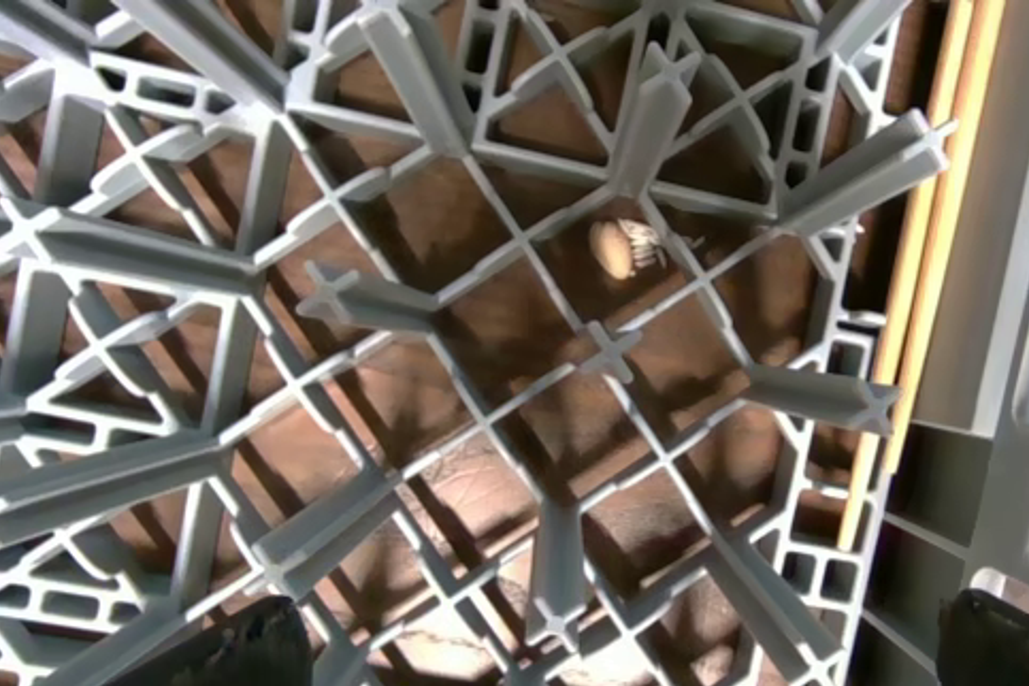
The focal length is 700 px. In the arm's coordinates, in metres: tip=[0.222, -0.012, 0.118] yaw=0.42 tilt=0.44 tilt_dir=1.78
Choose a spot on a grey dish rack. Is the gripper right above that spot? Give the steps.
Grey dish rack: at (572, 341)
Spot straight below the gripper: (575, 478)
Gap right in the picture: about -0.001 m
Gap up in the picture: about 0.043 m
Picture right, in the arm's axes = (cos(yaw), sin(yaw)) = (cos(0.42), sin(0.42)) = (0.913, 0.408)
Picture up, in the arm's axes = (-sin(yaw), cos(yaw)) = (-0.408, 0.913)
Move = gap right * picture right + gap up * picture up = -0.001 * (0.913, 0.408) + 0.043 * (-0.408, 0.913) = (-0.018, 0.039) m
Goal = tip + move = (0.222, -0.012) + (-0.018, 0.039) = (0.204, 0.027) m
Length of the move = sqrt((-0.018)^2 + 0.039^2) = 0.043 m
Lined up (within 0.02 m)? 0.043 >= 0.02, so no
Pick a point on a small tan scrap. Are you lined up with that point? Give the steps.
Small tan scrap: at (625, 246)
Spot straight below the gripper: (575, 478)
Gap right in the picture: about 0.015 m
Gap up in the picture: about 0.073 m
Picture right, in the arm's axes = (cos(yaw), sin(yaw)) = (cos(0.42), sin(0.42)) = (0.913, 0.408)
Picture up, in the arm's axes = (-sin(yaw), cos(yaw)) = (-0.408, 0.913)
Move = gap right * picture right + gap up * picture up = 0.015 * (0.913, 0.408) + 0.073 * (-0.408, 0.913) = (-0.016, 0.073) m
Goal = tip + move = (0.222, -0.012) + (-0.016, 0.073) = (0.206, 0.061) m
Length of the move = sqrt((-0.016)^2 + 0.073^2) = 0.075 m
Lined up (within 0.02 m)? 0.075 >= 0.02, so no
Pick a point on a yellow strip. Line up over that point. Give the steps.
Yellow strip: at (908, 275)
Spot straight below the gripper: (575, 478)
Gap right in the picture: about 0.098 m
Gap up in the picture: about 0.063 m
Picture right, in the arm's axes = (cos(yaw), sin(yaw)) = (cos(0.42), sin(0.42)) = (0.913, 0.408)
Picture up, in the arm's axes = (-sin(yaw), cos(yaw)) = (-0.408, 0.913)
Move = gap right * picture right + gap up * picture up = 0.098 * (0.913, 0.408) + 0.063 * (-0.408, 0.913) = (0.064, 0.098) m
Goal = tip + move = (0.222, -0.012) + (0.064, 0.098) = (0.286, 0.086) m
Length of the move = sqrt(0.064^2 + 0.098^2) = 0.117 m
Lined up already (within 0.02 m)? 0.117 >= 0.02, so no
